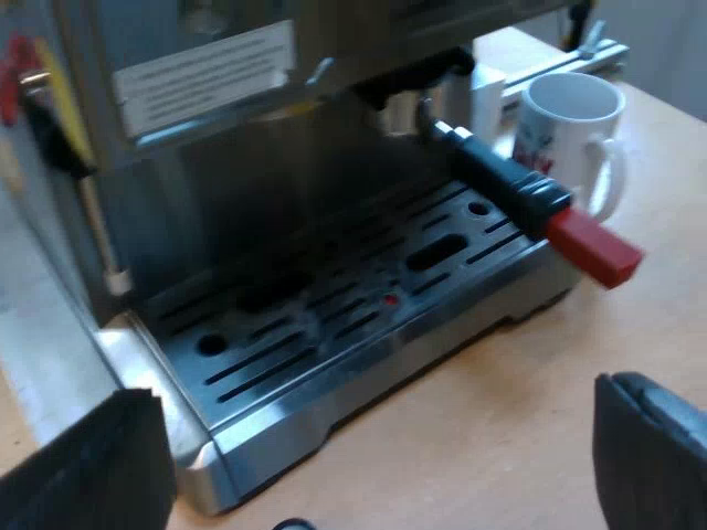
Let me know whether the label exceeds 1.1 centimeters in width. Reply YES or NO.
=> YES
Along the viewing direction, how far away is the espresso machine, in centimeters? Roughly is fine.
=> It's roughly 40 centimeters from the lens.
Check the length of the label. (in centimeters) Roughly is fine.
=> Approximately 7 centimeters.
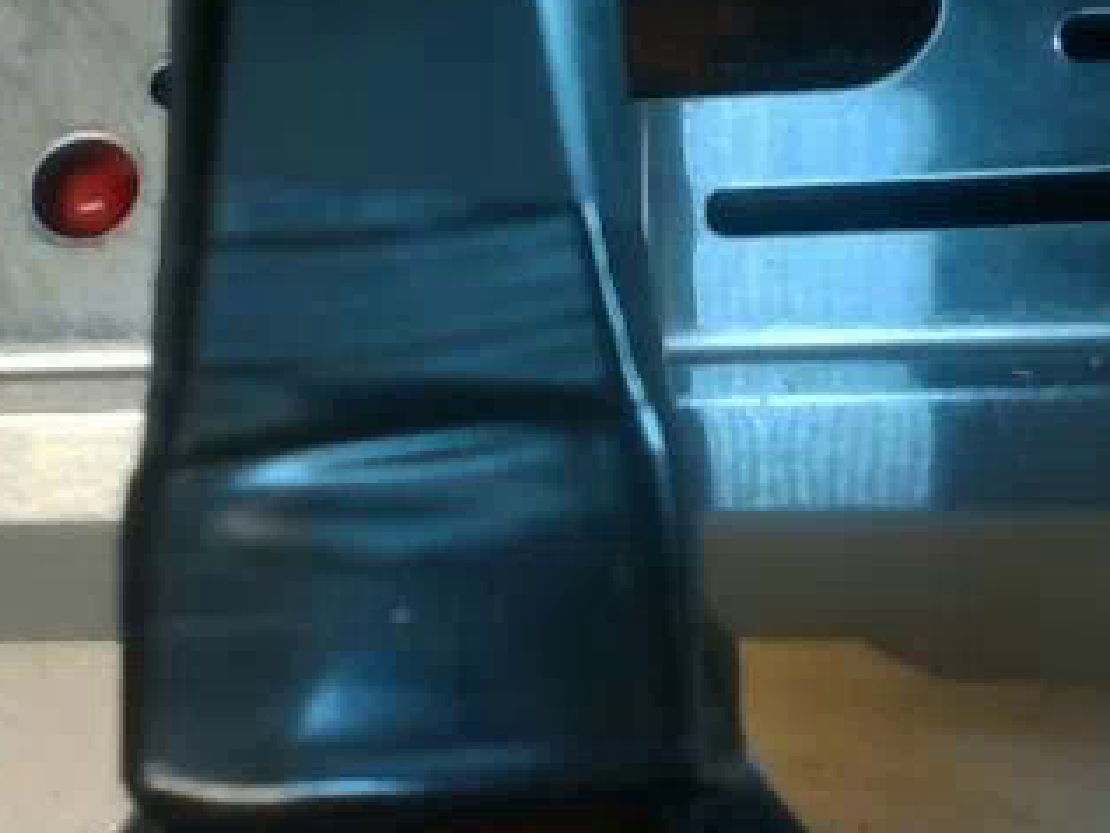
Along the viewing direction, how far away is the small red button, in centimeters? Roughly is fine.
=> It's roughly 21 centimeters from the lens.
